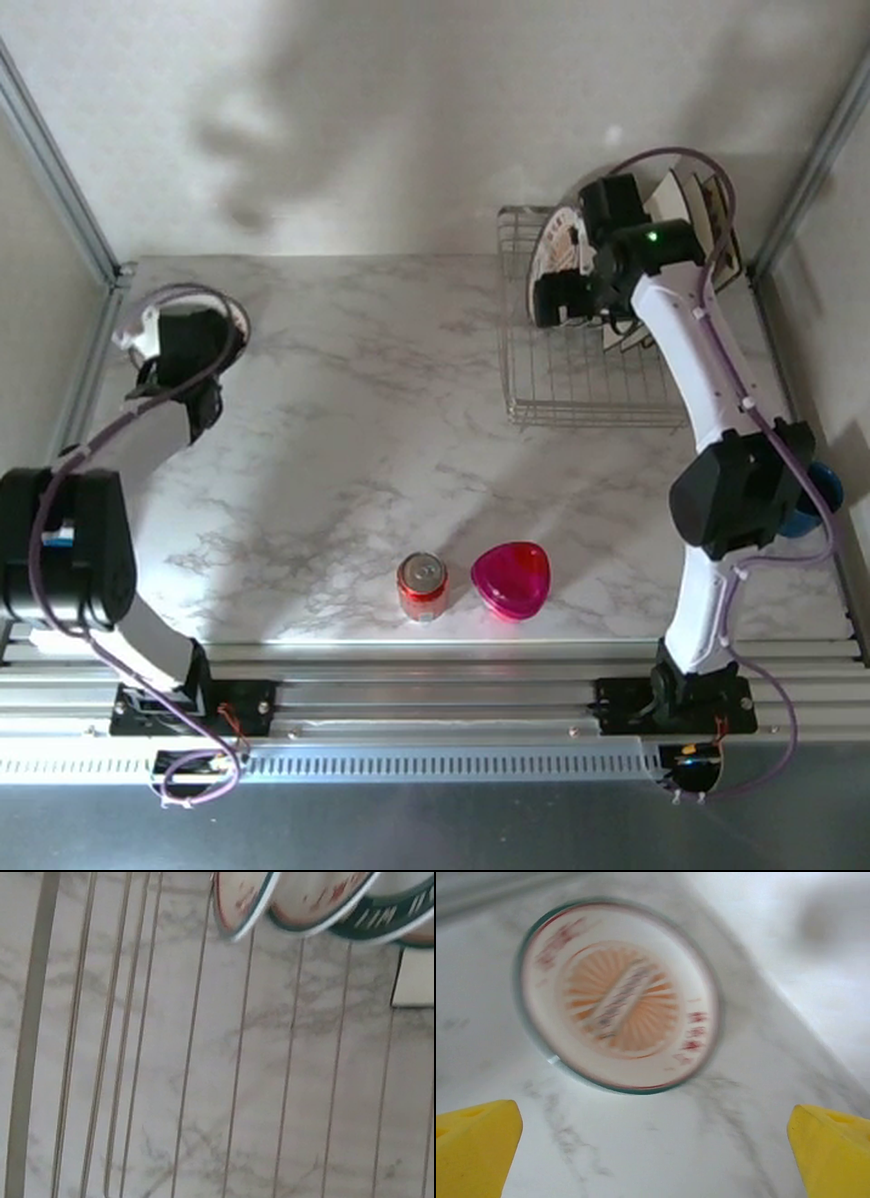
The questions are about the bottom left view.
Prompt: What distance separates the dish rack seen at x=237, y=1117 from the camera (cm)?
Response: ~31.1 cm

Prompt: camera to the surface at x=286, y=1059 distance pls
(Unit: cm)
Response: ~31.1 cm

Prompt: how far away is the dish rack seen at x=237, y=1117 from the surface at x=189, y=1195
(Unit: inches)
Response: ~2.3 in

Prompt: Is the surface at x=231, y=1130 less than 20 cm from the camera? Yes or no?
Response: no

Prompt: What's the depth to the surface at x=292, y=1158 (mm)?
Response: ~306 mm

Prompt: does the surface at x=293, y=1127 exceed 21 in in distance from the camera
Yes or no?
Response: no

